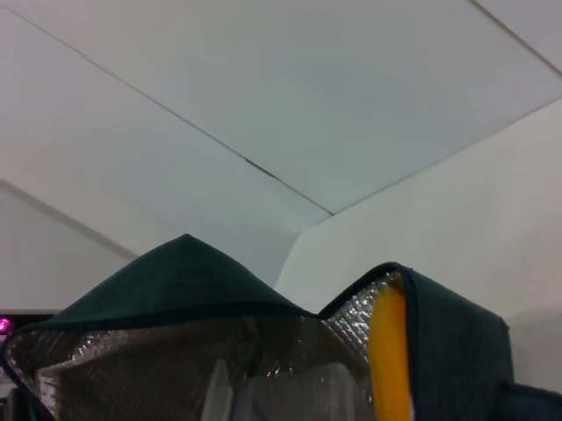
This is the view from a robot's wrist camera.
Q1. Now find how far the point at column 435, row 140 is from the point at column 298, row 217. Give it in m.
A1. 0.292 m

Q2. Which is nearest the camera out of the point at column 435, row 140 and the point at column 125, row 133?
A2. the point at column 435, row 140

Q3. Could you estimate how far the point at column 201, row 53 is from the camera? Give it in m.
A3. 0.558 m

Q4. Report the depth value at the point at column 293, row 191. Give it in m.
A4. 0.727 m

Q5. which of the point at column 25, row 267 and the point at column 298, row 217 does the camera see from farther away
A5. the point at column 25, row 267

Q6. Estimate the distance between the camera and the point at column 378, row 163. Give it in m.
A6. 0.600 m

